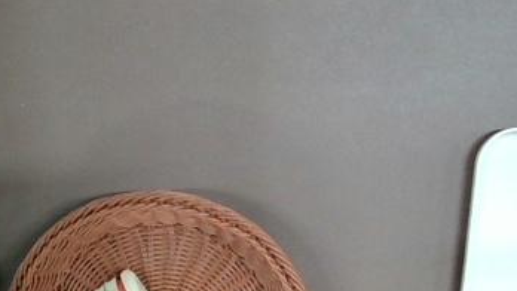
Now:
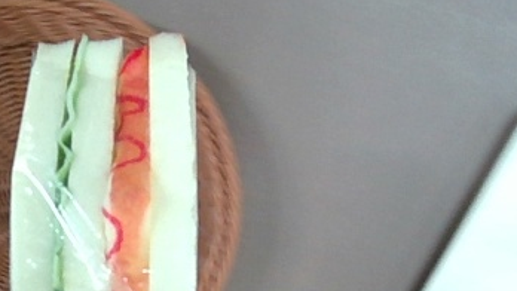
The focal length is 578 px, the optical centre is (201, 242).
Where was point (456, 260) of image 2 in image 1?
[475, 268]
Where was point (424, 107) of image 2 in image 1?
[404, 172]
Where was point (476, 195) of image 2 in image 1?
[467, 217]
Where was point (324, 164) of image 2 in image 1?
[349, 237]
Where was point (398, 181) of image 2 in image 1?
[408, 229]
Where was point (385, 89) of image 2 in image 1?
[371, 170]
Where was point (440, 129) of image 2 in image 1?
[422, 182]
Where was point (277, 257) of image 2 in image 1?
out of view
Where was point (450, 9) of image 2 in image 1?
[394, 102]
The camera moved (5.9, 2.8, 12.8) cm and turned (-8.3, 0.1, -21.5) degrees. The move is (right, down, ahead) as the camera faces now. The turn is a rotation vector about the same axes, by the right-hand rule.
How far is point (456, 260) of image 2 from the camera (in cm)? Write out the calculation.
In image 1: (475, 268)
Lens distortion: small
With the camera's turn undone = (475, 268) rotated by (8.3, -0.1, 21.5) degrees = (459, 284)
Parallax in y = 284 - 260 = 24 px
Pixels from centre = 284 - 242 = 42 px
Depth = (focal length · move down - pixels from centre · move ahead) / parallax = (578 · 2.8 - 42 · 12.8) / 24 = (1618.4 - 537.6) / 24 = 1080.8 / 24 = 45.0 cm
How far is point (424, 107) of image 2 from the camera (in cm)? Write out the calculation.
In image 1: (404, 172)
Lens distortion: small
With the camera's turn undone = (404, 172) rotated by (8.3, -0.1, 21.5) degrees = (434, 169)
Parallax in y = 169 - 107 = 62 px
Pixels from centre = 169 - 242 = -73 px
Depth = (focal length · move down - pixels from centre · move ahead) / parallax = (578 · 2.8 - (-73) · 12.8) / 62 = (1618.4 - (-934.4)) / 62 = 2552.8 / 62 = 41.2 cm
